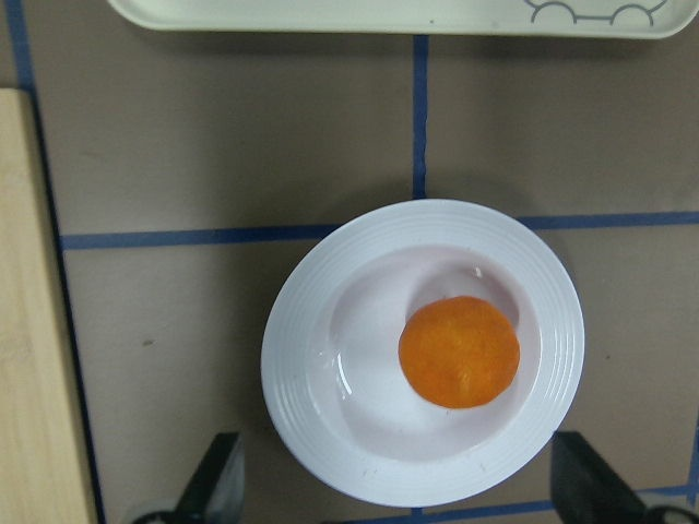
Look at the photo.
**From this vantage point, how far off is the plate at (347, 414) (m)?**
About 0.362 metres

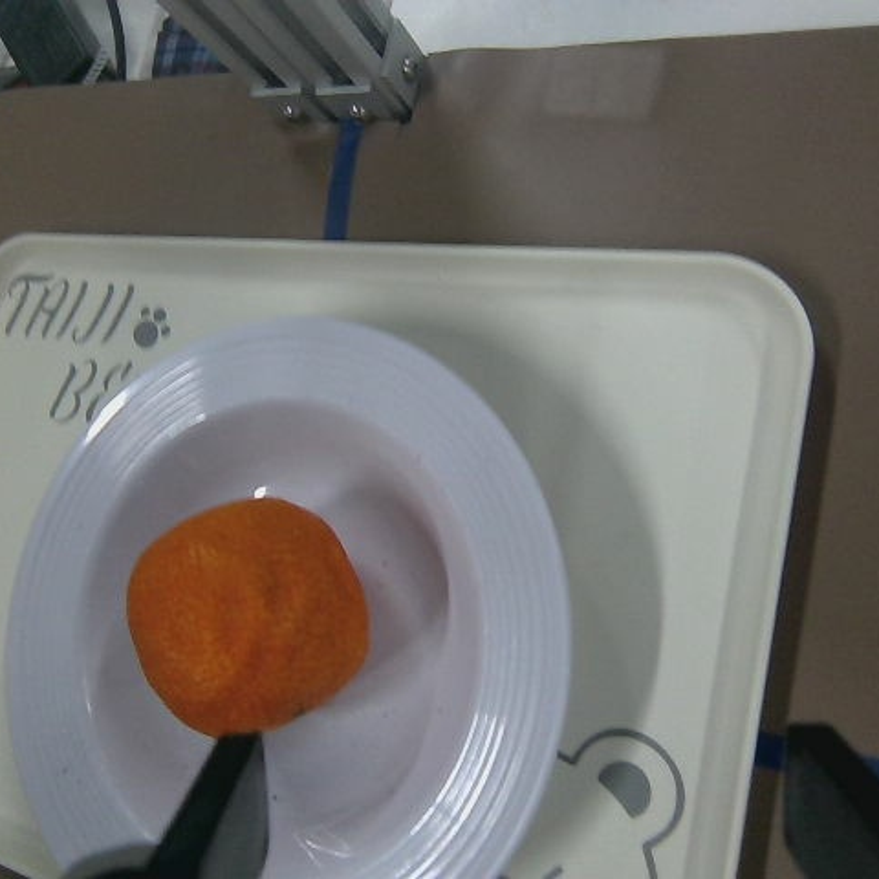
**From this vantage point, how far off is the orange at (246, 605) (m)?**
About 0.245 metres

